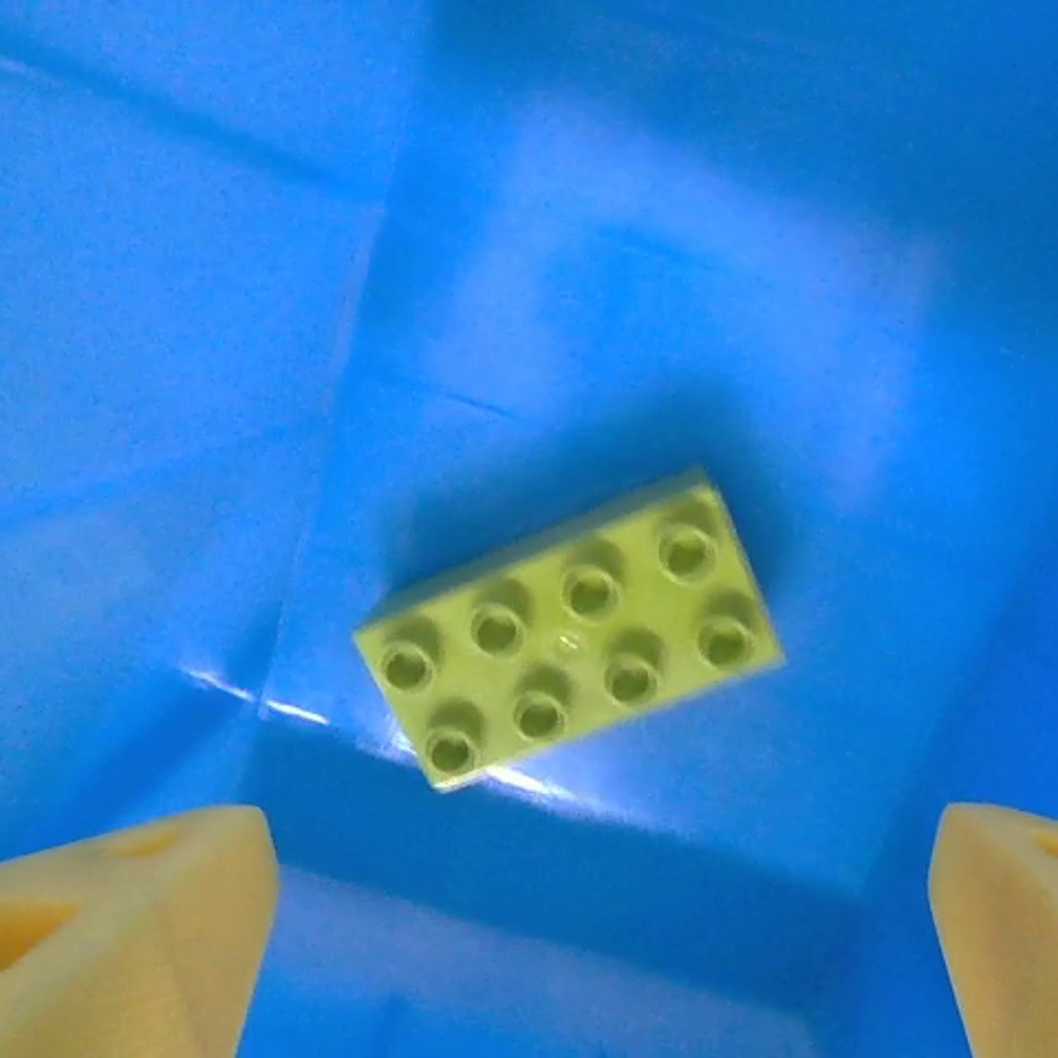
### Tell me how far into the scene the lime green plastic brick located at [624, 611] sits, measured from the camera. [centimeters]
14.2cm

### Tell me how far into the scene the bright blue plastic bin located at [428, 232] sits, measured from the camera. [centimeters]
14.5cm

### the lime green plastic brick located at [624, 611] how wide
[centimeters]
3.4cm

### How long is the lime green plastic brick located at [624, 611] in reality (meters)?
0.064m

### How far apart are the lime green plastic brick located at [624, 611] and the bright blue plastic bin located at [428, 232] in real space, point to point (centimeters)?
7.1cm

